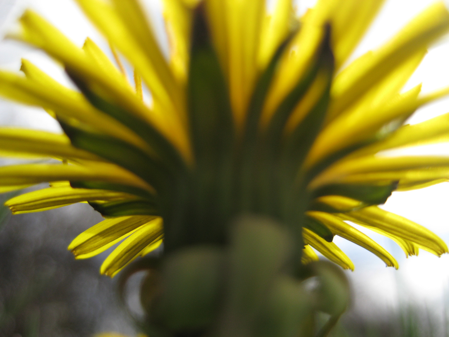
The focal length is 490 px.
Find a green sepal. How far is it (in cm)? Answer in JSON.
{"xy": [208, 142], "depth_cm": 2.8}
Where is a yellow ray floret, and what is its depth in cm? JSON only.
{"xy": [101, 78], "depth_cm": 2.8}
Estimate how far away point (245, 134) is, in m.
0.028
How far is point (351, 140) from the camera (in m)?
0.031
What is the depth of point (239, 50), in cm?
2.8
